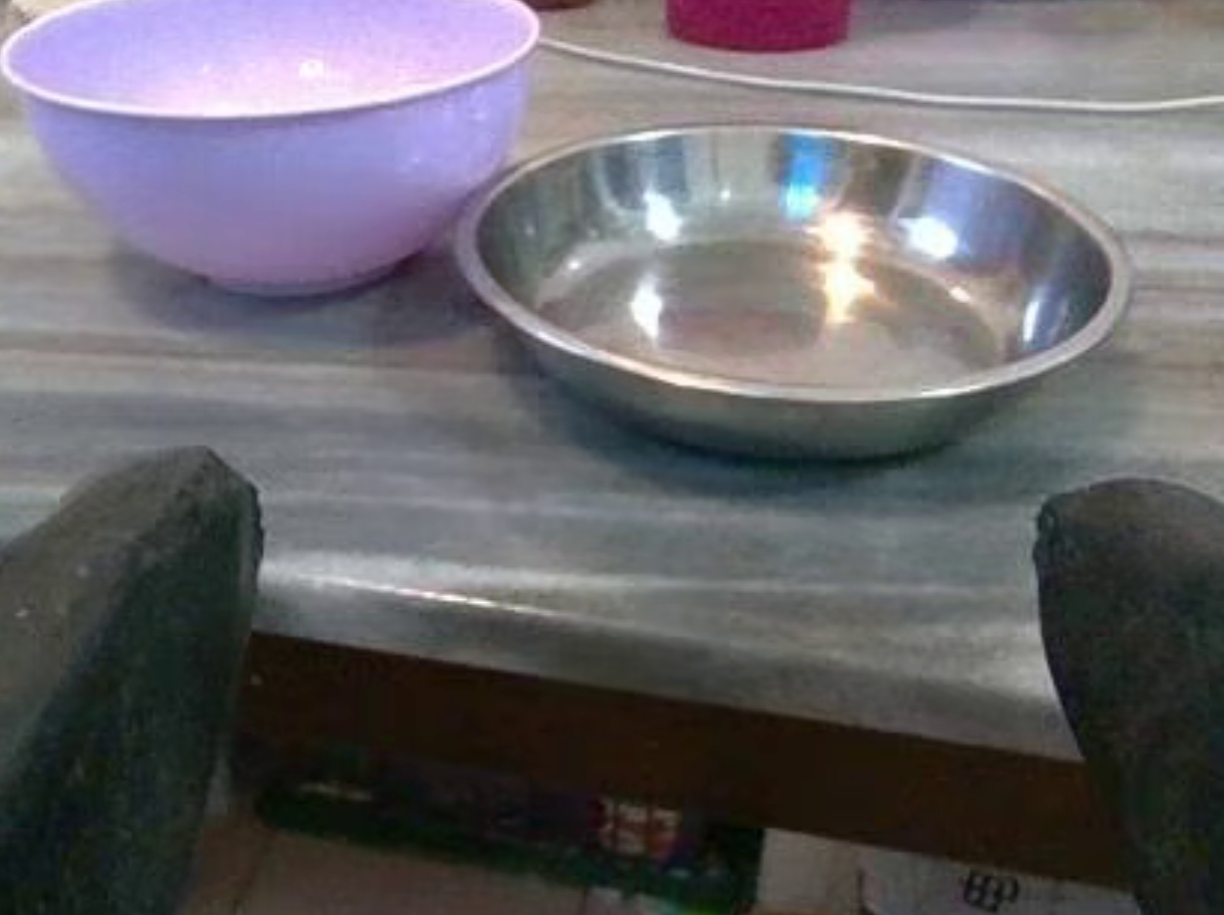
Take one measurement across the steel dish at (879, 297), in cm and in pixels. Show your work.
True size ≈ 14.3 cm
Endpoints: (458, 269), (1121, 314)
Size in pixels = √((1121 - 458)² + (314 - 269)²) = 665 px
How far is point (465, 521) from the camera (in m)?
0.248
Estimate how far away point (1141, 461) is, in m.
0.263
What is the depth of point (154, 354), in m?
0.307
